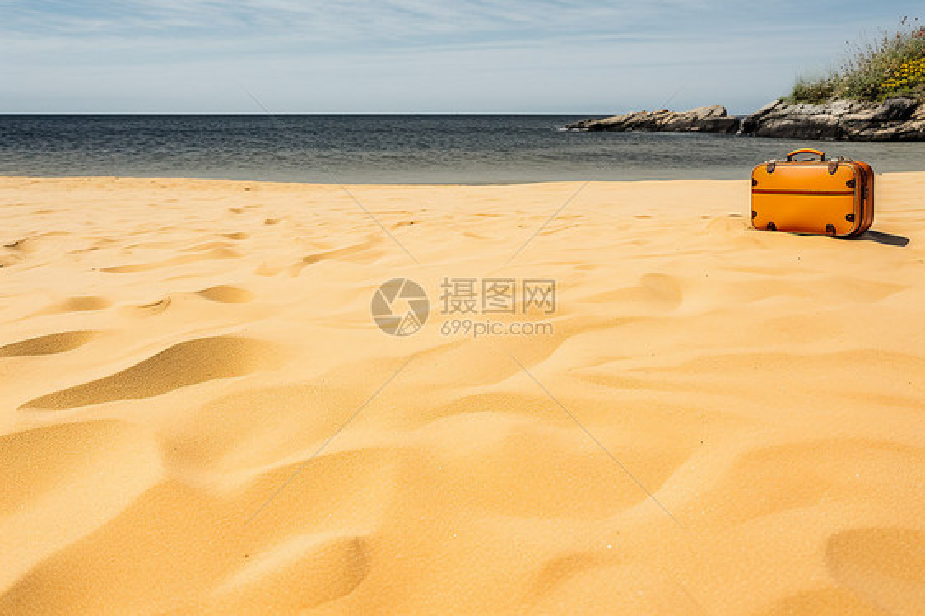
Between the orange suitcase seen at column 813, row 195 and point column 486, row 509, the distance is 7.0 ft.
The orange suitcase seen at column 813, row 195 is more remote from the camera than point column 486, row 509 by 4.7 ft.
Comparing how far point column 782, row 198 and point column 144, row 483 are from the camera, the nearer is point column 144, row 483.
From the lens, point column 785, row 493 is about 4.1 ft away.
